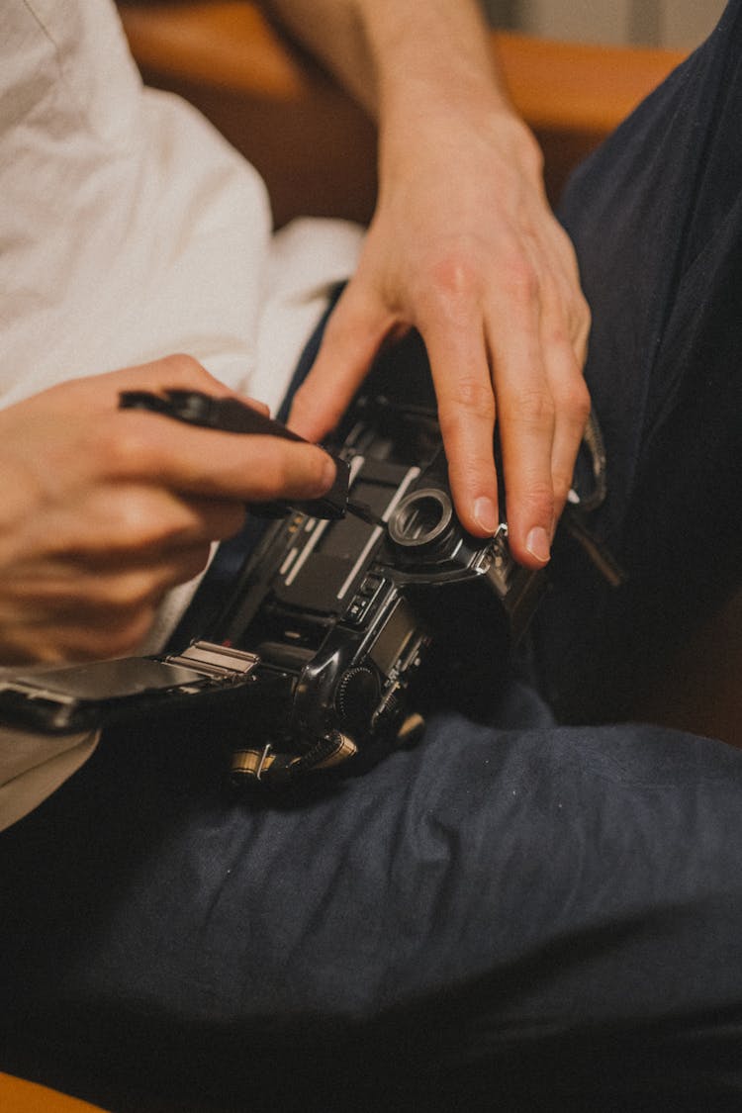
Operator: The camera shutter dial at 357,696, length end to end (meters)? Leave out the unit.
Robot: 0.020
